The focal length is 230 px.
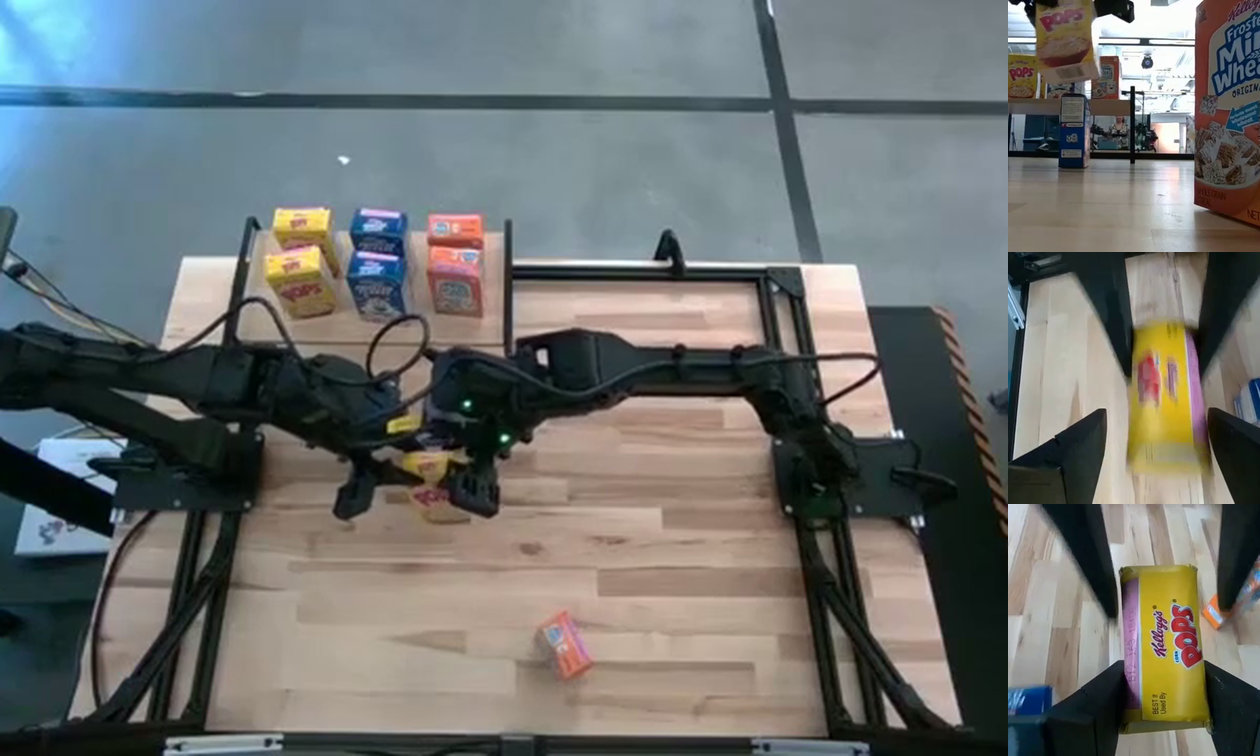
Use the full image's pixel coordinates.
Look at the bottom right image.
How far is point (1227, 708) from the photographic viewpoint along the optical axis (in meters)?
0.072

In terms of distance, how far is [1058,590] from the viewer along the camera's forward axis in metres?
0.389

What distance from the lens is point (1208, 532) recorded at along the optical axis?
0.527 m

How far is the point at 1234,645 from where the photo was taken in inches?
15.28

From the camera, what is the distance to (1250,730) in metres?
0.060

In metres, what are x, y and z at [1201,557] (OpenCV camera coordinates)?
(0.146, -0.156, 0.482)

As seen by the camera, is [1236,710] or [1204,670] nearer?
[1236,710]

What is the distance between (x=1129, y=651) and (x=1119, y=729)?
0.099ft

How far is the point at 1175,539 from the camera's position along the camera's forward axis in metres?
0.498

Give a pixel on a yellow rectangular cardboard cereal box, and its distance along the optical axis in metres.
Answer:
(1163, 647), 0.086 metres

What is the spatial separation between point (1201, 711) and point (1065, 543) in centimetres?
8.0

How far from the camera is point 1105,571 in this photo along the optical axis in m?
0.092

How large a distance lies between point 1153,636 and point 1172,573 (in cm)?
2.9

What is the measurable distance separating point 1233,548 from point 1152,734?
275mm

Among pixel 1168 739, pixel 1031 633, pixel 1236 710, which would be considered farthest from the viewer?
pixel 1031 633

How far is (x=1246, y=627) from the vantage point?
0.410 m

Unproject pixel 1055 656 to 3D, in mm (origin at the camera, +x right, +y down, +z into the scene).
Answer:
(-114, 38, 334)

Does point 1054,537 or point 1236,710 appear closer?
point 1236,710
